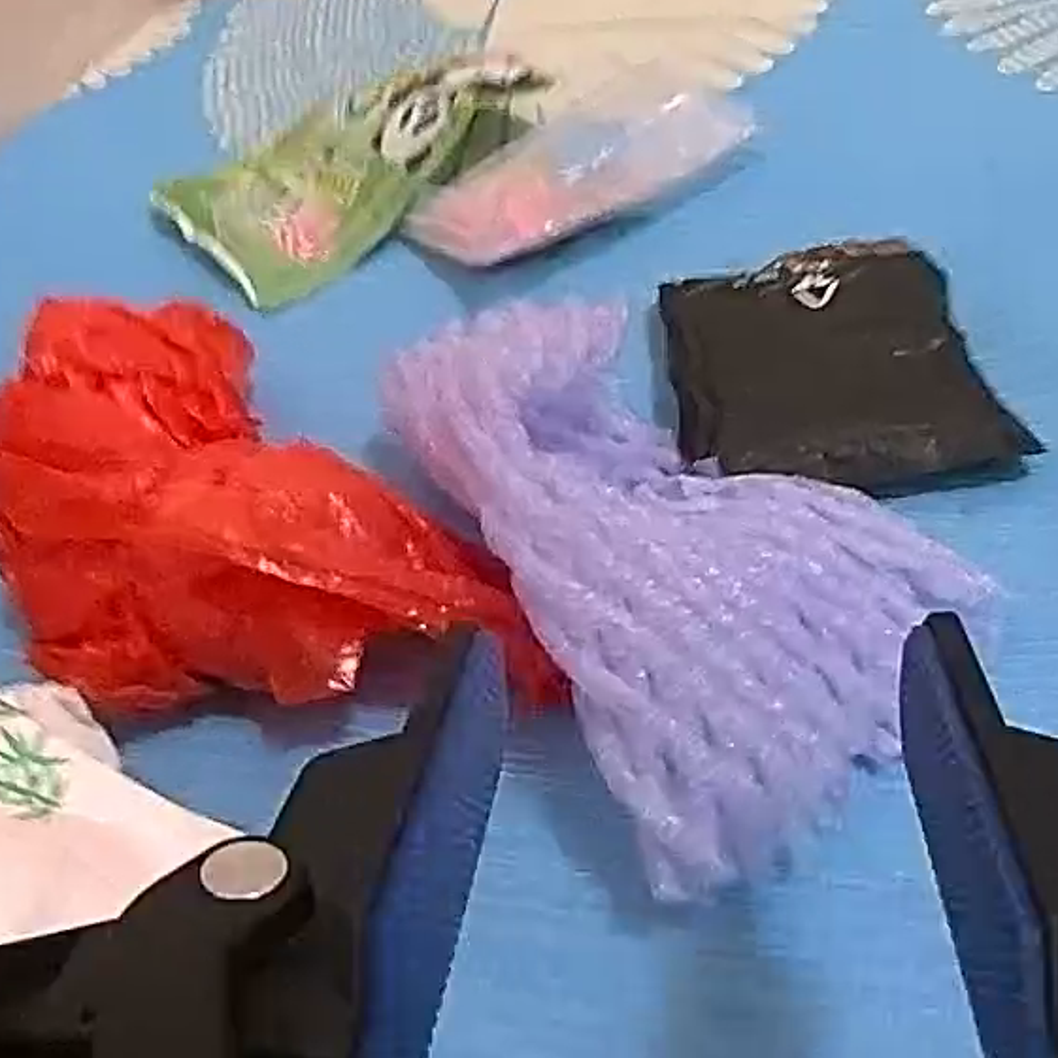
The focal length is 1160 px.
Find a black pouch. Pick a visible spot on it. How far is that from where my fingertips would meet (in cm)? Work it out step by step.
Where the fingertips would meet: pixel (704, 694), depth ≈ 12.9 cm
Black pouch: pixel (826, 364), depth ≈ 25.6 cm
Forward = object depth − fingertip depth = 25.6 − 12.9 = 12.7 cm
Right of the fingertips ≈ 2.8 cm
Down from the fingertips ≈ -3.9 cm
Straight-line distance = √(forward² + right² + down²) = √(12.7² + 2.8² + (-3.9)²) = 13.6 cm
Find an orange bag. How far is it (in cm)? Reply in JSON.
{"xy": [166, 551], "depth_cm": 17.9}
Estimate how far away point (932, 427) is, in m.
0.237
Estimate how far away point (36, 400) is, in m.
0.202
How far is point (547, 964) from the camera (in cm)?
16.1
